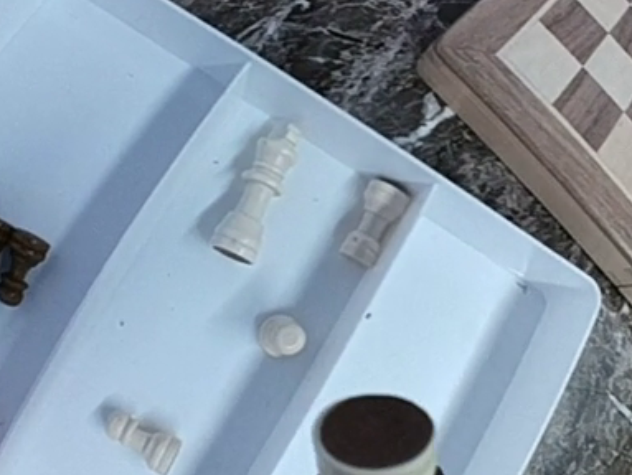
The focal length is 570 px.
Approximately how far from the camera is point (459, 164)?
0.240 meters

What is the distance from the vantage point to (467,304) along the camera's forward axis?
0.228 m

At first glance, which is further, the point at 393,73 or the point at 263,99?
the point at 393,73

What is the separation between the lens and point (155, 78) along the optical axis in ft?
0.710

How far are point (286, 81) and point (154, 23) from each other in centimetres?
6.1

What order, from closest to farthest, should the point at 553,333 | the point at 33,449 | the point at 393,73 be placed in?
the point at 33,449
the point at 553,333
the point at 393,73

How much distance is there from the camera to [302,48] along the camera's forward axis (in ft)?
0.768

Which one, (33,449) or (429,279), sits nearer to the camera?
(33,449)

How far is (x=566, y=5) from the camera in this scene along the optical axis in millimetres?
237

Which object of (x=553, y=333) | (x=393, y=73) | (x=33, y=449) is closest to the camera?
(x=33, y=449)

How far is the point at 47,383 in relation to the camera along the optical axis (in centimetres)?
18.3

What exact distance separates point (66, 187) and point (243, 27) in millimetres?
100

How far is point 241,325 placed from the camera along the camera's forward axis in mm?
211

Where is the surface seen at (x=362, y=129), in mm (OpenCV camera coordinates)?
(16, -37, 192)

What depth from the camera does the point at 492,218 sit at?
0.651 ft

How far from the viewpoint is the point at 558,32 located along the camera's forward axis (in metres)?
0.233

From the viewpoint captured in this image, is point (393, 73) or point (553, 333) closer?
point (553, 333)

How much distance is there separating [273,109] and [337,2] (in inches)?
2.61

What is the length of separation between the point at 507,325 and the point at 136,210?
158 millimetres

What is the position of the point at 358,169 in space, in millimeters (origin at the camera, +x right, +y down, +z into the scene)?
(17, -27, 224)

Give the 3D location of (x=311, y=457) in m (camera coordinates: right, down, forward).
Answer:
(-0.003, 0.085, 0.208)

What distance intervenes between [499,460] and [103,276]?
159mm
